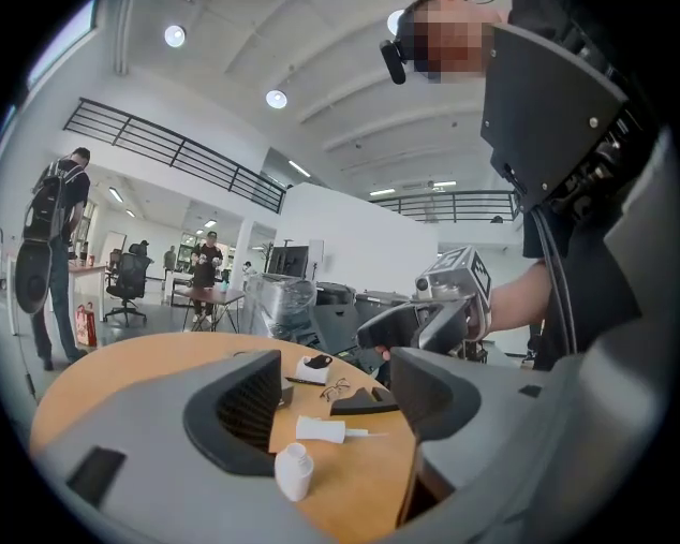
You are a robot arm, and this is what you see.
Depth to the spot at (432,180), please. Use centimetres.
Depth: 738.2 centimetres.
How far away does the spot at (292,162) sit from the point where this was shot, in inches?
257.1 inches.
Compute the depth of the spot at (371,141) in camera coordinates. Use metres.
Its depth is about 6.175 metres.
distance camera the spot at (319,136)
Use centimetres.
About 635.7 centimetres from the camera.
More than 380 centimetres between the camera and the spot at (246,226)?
yes
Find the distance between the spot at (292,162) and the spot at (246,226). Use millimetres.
roughly 3962 millimetres
